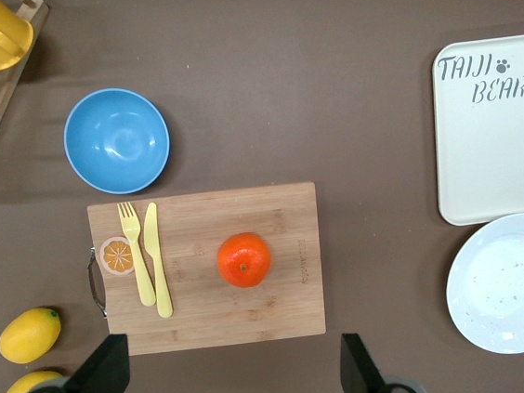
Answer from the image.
Compared with the fingertips, the cutting board @ (216, 313) sits off to the side by 5.3 cm to the left.
The picture puts the cutting board @ (216, 313) at a depth of 54.4 cm.
Counting only the direction the gripper points, the orange @ (243, 257) is ahead of the jaw tips by 30.7 cm.
